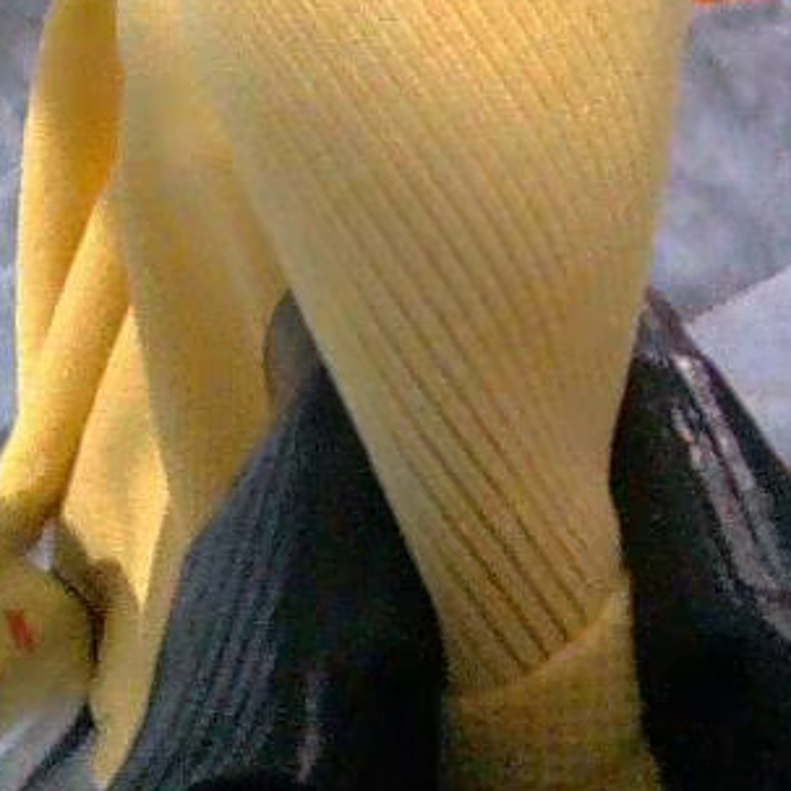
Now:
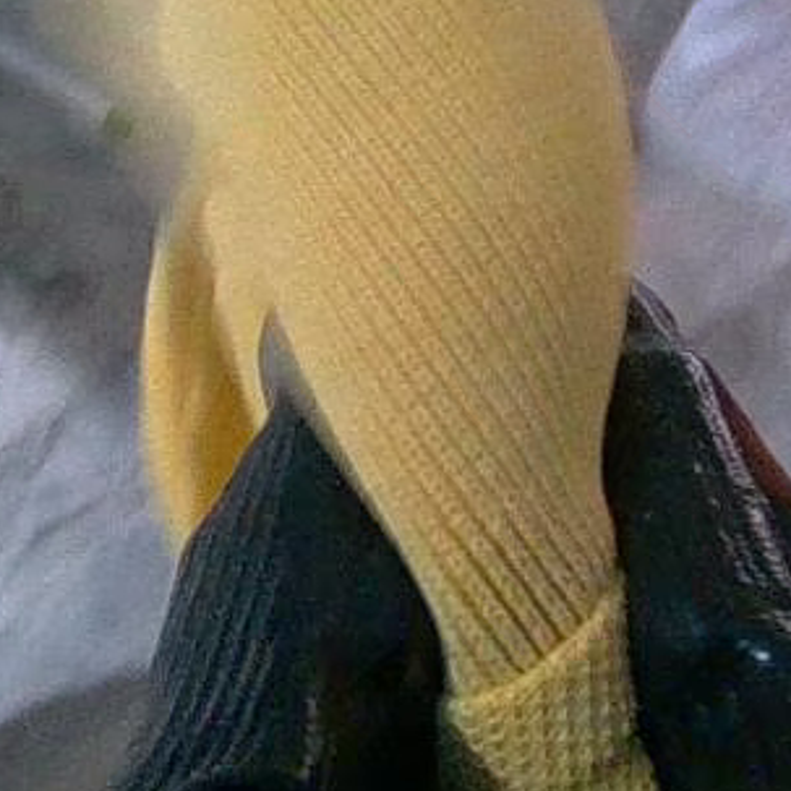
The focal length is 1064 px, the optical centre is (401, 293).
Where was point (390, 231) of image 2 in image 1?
moved
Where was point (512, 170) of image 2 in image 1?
moved
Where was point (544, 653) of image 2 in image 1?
moved
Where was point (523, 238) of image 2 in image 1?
moved
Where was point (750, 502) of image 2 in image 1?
on the gripper
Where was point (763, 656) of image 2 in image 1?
on the gripper
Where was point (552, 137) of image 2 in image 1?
moved
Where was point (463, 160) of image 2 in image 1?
moved
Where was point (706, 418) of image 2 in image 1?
on the gripper
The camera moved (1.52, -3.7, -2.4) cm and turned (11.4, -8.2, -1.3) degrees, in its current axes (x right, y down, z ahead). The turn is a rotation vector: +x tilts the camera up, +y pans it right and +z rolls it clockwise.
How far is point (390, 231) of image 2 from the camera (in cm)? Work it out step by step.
Same point in image 1: it moved, so can't triangulate
Depth by eye: about 6.1 cm
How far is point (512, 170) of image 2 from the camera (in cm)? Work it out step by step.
Same point in image 1: it moved, so can't triangulate
Depth by eye: about 6.2 cm
